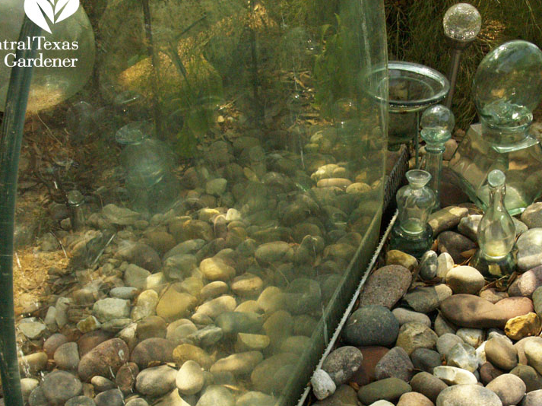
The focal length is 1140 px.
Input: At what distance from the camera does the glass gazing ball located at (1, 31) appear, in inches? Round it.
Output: Approximately 70 in.
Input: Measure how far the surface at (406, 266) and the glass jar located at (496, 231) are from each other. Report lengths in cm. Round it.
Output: About 16 cm apart.
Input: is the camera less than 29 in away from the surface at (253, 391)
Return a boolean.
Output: false
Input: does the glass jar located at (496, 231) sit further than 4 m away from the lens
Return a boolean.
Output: false
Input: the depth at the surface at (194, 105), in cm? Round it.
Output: Looks like 134 cm.
